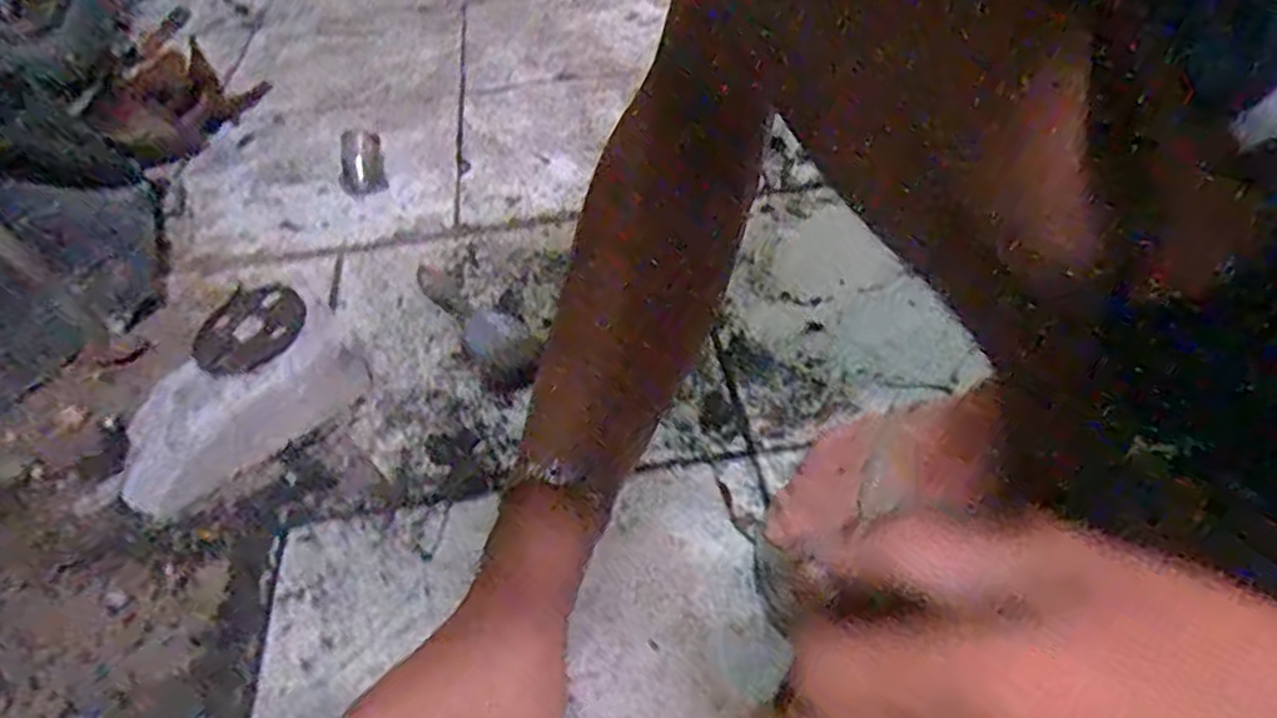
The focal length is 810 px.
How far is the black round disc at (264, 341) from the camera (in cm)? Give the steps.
Edge pixels: (291, 288), (208, 373)
True span ≈ 8.3 cm
Span in pixels = √((291 - 208)² + (373 - 288)²) = 119 px
Depth = focal length · true span / span in pixels = 810 · 8.3 / 119 = 56.5 cm
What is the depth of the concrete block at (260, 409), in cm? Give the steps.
Edge pixels: (121, 499), (360, 348)
True span ≈ 19.4 cm
Span in pixels = √((360 - 121)² + (499 - 348)²) = 283 px
Depth = focal length · true span / span in pixels = 810 · 19.4 / 283 = 55.5 cm
